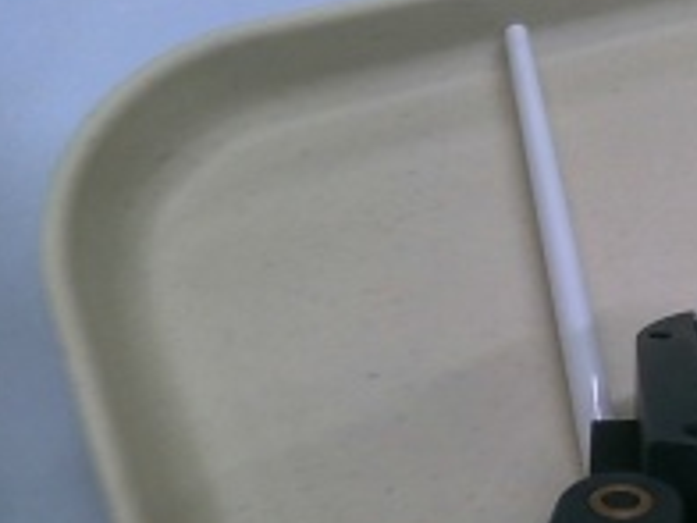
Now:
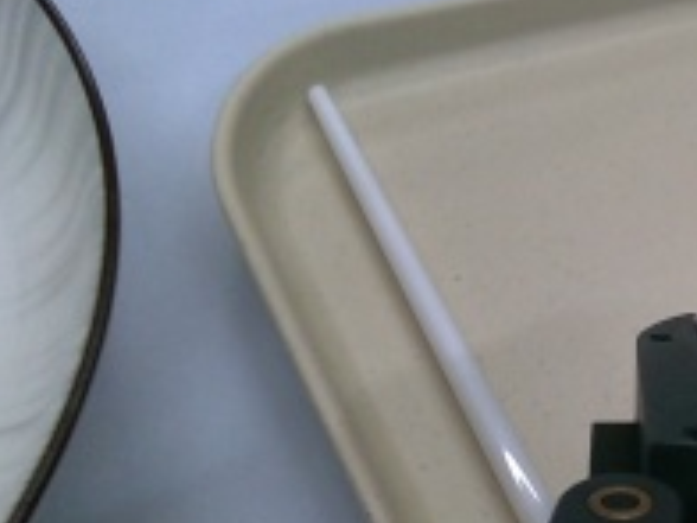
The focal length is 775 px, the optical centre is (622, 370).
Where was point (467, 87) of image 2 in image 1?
[420, 106]
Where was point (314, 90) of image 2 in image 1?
[211, 117]
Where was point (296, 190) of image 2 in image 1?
[178, 252]
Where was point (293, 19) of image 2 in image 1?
[211, 14]
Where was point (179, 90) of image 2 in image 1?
[53, 111]
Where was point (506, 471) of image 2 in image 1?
out of view
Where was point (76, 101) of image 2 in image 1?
out of view
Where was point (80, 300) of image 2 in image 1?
out of view
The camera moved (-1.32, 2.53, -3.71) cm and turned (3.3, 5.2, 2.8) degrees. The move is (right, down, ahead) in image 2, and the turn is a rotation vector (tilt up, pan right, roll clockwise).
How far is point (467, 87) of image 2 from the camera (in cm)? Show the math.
In image 1: (420, 106)
Lens distortion: small
Without the rotation = (420, 106) rotated by (-3.3, -5.2, -2.8) degrees = (335, 160)
Shift in x = 335 - 467 = -132 px
Pixels from centre = 335 - 622 = -287 px
Depth = (focal length * move right - pixels from centre * move ahead) / shift = (775 * (-1.32) - (-287) * (-3.71)) / (-132) = (-1023 - 1064.77) / (-132) = -2087.77 / (-132) = 15.8 cm
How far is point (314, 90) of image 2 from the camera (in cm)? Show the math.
In image 1: (211, 117)
Lens distortion: small
Without the rotation = (211, 117) rotated by (-3.3, -5.2, -2.8) degrees = (113, 176)
Shift in x = 113 - 314 = -201 px
Pixels from centre = 113 - 622 = -509 px
Depth = (focal length * move right - pixels from centre * move ahead) / shift = (775 * (-1.32) - (-509) * (-3.71)) / (-201) = (-1023 - 1888.39) / (-201) = -2911.39 / (-201) = 14.5 cm
